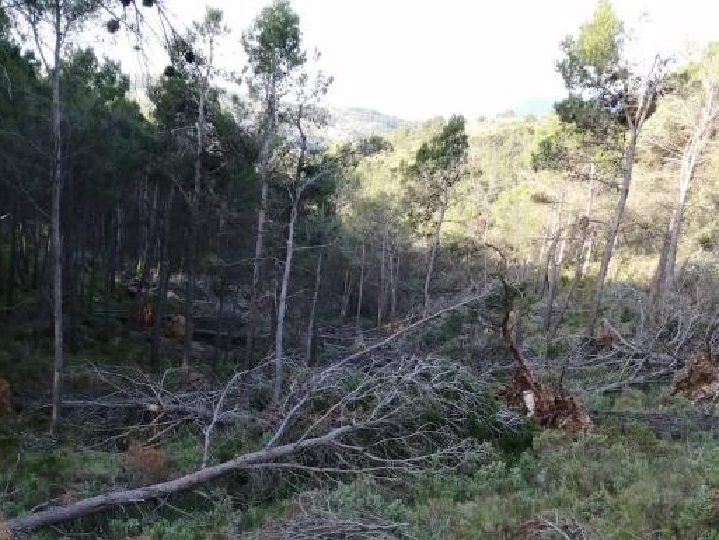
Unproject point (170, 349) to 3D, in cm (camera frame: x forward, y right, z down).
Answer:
(2175, -681, 287)

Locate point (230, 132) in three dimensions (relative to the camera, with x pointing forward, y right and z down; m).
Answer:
(17.35, -3.69, -3.92)

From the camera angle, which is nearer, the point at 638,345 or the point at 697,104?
the point at 638,345

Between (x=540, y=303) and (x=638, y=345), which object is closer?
(x=638, y=345)

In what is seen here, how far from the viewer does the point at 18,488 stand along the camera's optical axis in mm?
7177

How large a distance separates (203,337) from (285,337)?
3356 mm

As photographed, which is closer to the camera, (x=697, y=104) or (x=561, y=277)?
(x=697, y=104)

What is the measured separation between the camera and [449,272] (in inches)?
1633

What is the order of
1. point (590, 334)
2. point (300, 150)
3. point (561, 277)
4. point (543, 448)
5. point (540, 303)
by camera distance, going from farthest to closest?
point (561, 277)
point (540, 303)
point (590, 334)
point (300, 150)
point (543, 448)

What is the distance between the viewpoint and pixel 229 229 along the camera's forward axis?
69.6 ft

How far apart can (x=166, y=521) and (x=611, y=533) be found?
3974 millimetres

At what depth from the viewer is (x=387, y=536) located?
197 inches

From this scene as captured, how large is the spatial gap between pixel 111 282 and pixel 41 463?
1994 centimetres

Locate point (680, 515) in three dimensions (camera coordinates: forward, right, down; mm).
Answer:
(4755, 2416, 1850)

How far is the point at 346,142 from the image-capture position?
12799 millimetres

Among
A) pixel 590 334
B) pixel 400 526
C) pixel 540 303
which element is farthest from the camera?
pixel 540 303

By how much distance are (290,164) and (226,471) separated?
26.2 ft

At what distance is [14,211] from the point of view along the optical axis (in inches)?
812

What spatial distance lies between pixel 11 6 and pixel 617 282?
23.8 metres

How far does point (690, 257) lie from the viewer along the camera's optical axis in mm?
19965

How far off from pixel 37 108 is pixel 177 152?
3821 millimetres

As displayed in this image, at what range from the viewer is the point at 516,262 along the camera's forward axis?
42.9m

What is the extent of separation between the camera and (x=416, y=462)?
7375mm
